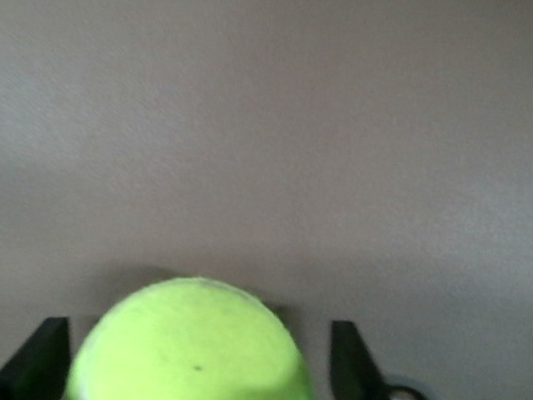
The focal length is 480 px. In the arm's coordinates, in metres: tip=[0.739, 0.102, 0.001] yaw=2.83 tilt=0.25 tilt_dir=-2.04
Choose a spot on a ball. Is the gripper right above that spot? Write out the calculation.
Ball: at (189, 370)
Spot straight below the gripper: (204, 335)
Error right in the image ~ -0.003 m
Error up in the image ~ 0.001 m
Image right, in the arm's axes = (cos(yaw), sin(yaw)) = (cos(2.83), sin(2.83)) = (-0.952, 0.307)
Image up, in the arm's axes = (-sin(yaw), cos(yaw)) = (-0.307, -0.952)
Move = error right * image right + error up * image up = -0.003 * (-0.952, 0.307) + 0.001 * (-0.307, -0.952) = (0.003, -0.002) m
Target = tip + move = (0.739, 0.102) + (0.003, -0.002) = (0.742, 0.100) m
Length of the move = sqrt(0.003**2 + (-0.002)**2) = 0.004 m
Lined up (within 0.02 m)? 0.004 < 0.02, so yes
